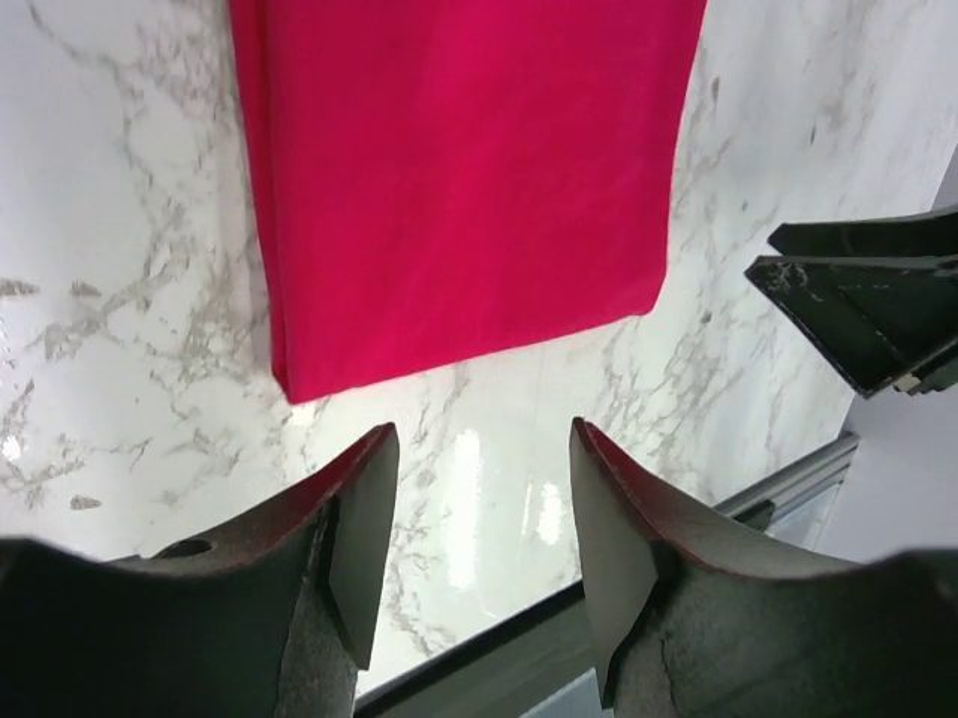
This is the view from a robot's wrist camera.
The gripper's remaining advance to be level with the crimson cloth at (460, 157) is 14.7 cm.
